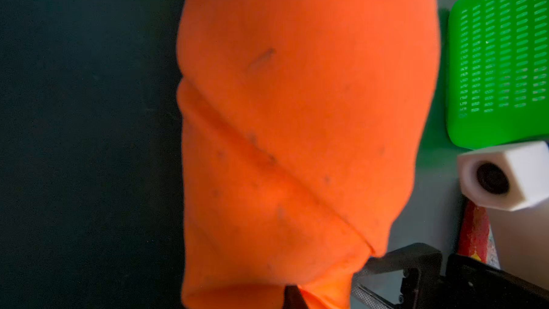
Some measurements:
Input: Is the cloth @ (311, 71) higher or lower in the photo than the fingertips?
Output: The cloth @ (311, 71) is higher in the photo.
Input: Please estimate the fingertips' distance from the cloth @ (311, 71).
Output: About 8.7 cm straight-line.
